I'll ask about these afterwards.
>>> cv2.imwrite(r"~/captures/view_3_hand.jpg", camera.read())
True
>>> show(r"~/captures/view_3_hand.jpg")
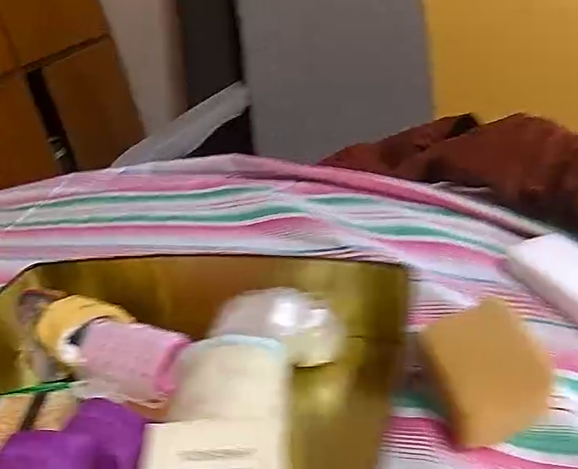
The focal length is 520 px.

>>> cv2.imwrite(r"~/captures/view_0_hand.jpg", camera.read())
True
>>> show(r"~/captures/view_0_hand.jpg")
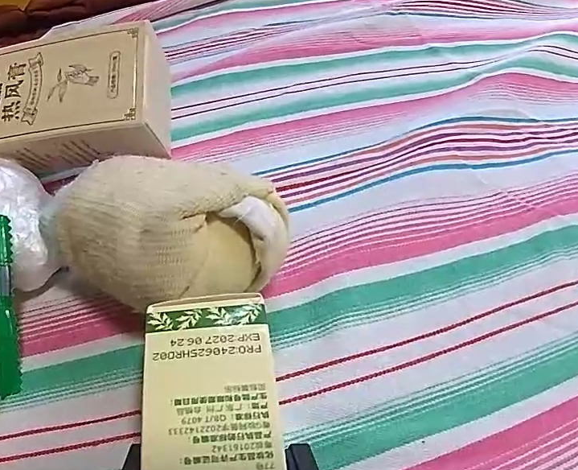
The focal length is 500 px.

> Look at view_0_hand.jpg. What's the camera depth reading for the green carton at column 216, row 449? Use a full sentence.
In camera coordinates, the green carton at column 216, row 449 has a depth of 95 millimetres.
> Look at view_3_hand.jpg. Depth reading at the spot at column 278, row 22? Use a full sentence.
The spot at column 278, row 22 has a depth from the camera of 1006 millimetres.
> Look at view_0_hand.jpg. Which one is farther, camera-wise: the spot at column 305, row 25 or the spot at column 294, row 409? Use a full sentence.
Of the pair the spot at column 305, row 25 and the spot at column 294, row 409, the one farther out is the spot at column 305, row 25.
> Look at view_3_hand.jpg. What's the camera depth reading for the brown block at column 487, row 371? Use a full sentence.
In camera coordinates, the brown block at column 487, row 371 has a depth of 222 millimetres.
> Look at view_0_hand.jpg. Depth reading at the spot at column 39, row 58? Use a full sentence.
The distance between the lens and the spot at column 39, row 58 is 196 millimetres.
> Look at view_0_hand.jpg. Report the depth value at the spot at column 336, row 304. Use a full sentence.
The camera is separated from the spot at column 336, row 304 by 163 millimetres.
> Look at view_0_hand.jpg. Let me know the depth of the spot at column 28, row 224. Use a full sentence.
The spot at column 28, row 224 has a depth from the camera of 168 millimetres.
